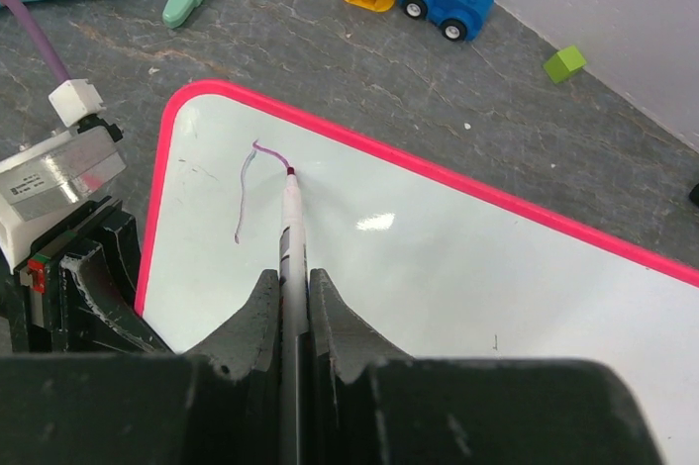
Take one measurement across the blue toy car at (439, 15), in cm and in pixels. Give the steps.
True size ≈ 7.8 cm
Edge pixels: (409, 15), (486, 15)
Size in the image = 486 − 409 = 77 px
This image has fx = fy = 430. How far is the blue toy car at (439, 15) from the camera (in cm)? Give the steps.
Depth = focal length × true size / size in the image = 430 × 7.8 / 77 = 43.6 cm
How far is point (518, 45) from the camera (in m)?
0.471
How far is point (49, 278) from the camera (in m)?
0.206
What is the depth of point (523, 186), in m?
0.434
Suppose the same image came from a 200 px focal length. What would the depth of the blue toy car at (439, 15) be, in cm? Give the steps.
Depth = focal length × true size / size in the image = 200 × 7.8 / 77 = 20.3 cm
